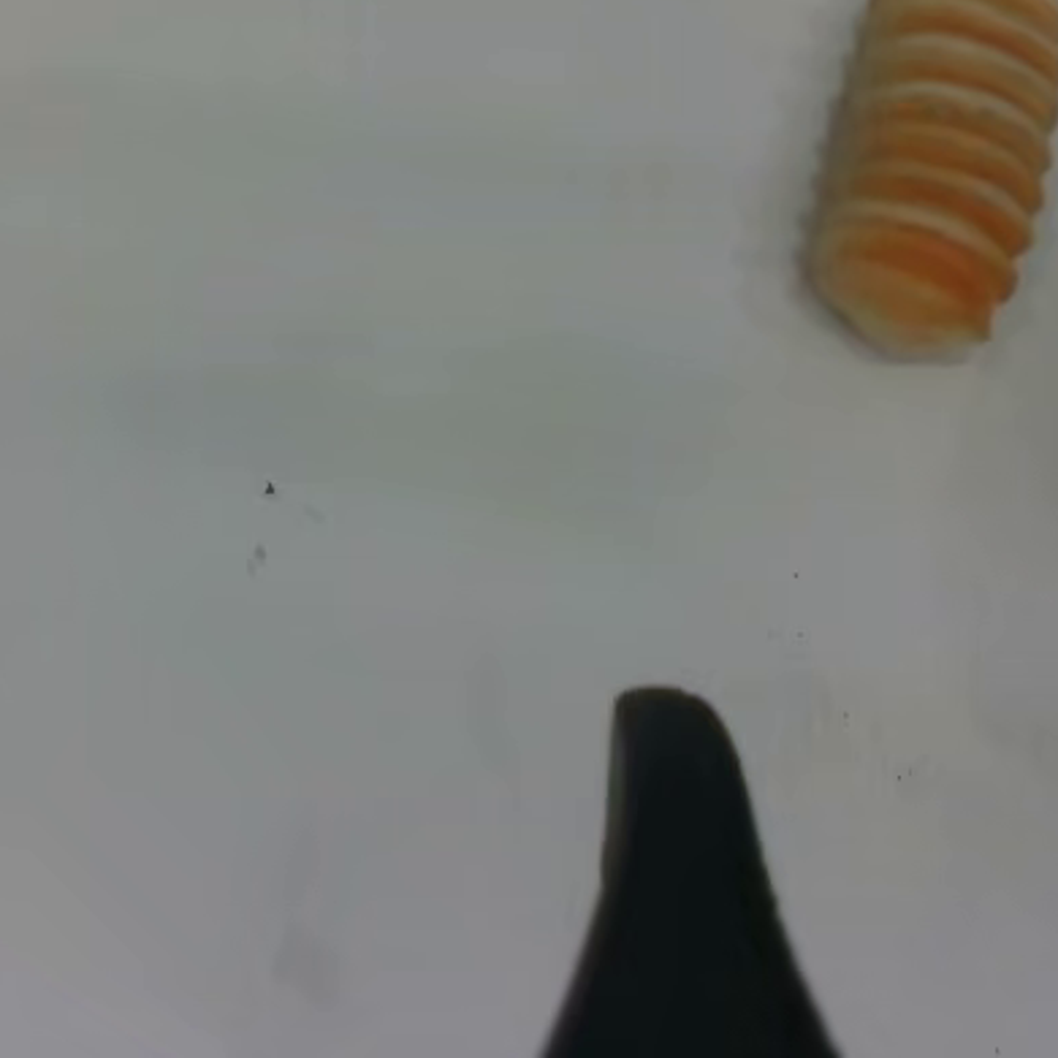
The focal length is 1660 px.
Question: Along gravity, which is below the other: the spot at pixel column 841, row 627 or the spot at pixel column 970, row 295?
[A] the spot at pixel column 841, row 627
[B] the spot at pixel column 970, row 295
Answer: A

